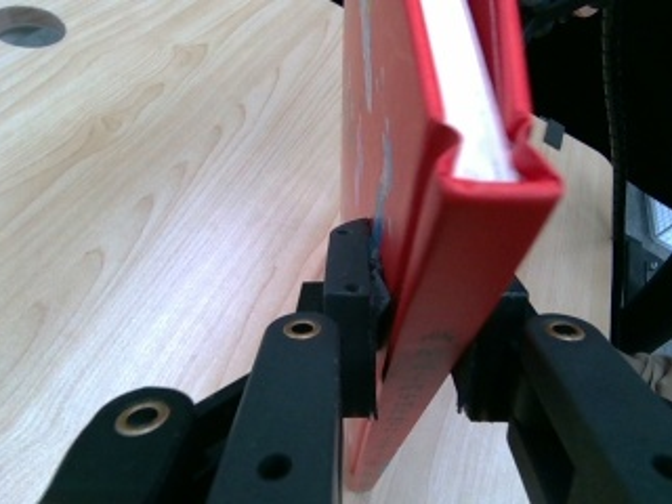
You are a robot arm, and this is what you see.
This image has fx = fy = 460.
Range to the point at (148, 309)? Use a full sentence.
Looking through the camera, the point at (148, 309) is about 26.7 centimeters away.
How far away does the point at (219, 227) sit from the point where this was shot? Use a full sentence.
From the viewpoint of this photo, the point at (219, 227) is 31.0 centimeters away.
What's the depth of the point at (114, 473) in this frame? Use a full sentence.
From where the picture was taken, the point at (114, 473) is about 5.2 centimeters away.
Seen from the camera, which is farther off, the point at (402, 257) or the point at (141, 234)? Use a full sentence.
Checking the point at (402, 257) against the point at (141, 234), the farther from the camera turns out to be the point at (141, 234).
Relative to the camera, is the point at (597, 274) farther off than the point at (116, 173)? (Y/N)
Y
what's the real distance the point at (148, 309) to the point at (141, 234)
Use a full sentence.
The 3D distance between the point at (148, 309) and the point at (141, 234) comes to 5.3 centimeters.
